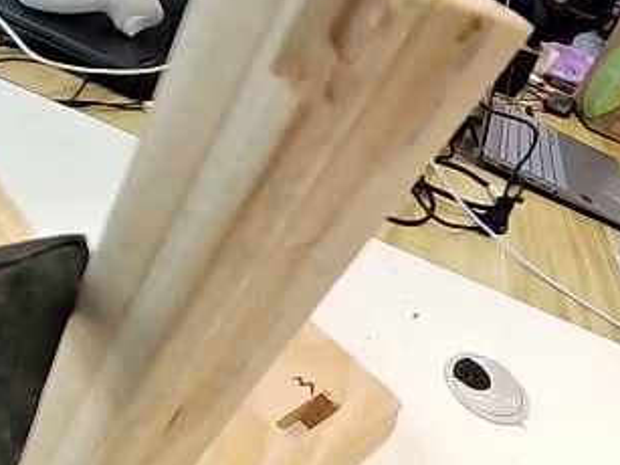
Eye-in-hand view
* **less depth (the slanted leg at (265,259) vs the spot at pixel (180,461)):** the slanted leg at (265,259)
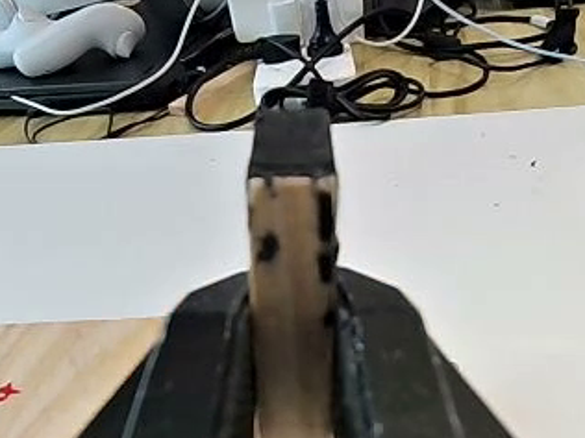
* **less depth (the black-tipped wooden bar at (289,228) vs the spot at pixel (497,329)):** the black-tipped wooden bar at (289,228)
